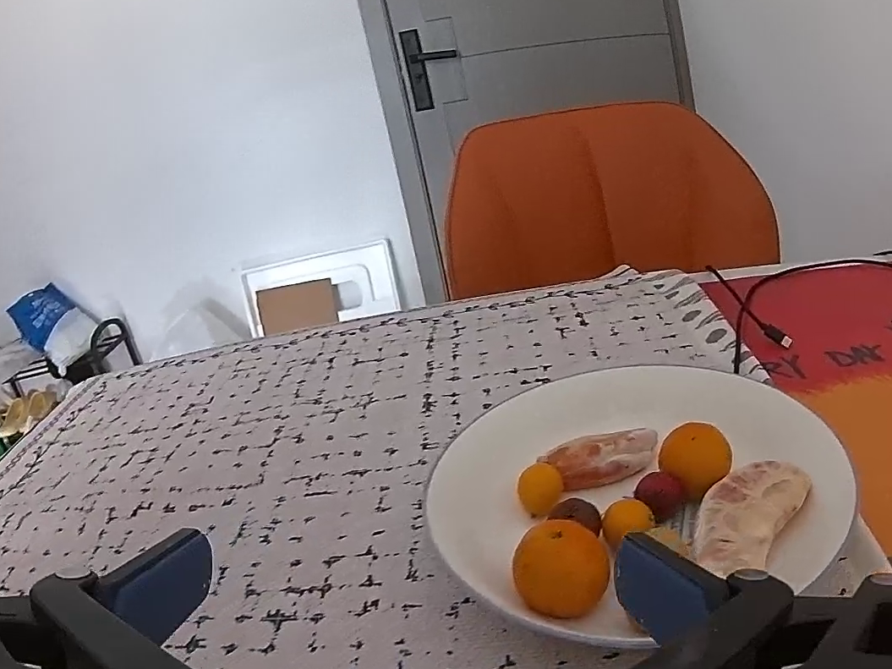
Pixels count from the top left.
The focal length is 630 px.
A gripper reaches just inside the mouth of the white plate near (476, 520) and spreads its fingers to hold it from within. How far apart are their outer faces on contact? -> Roughly 19.0 centimeters
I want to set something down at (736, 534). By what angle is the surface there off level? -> Roughly 8 degrees
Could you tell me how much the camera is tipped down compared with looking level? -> Roughly 22 degrees
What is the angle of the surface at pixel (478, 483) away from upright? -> Roughly 50 degrees
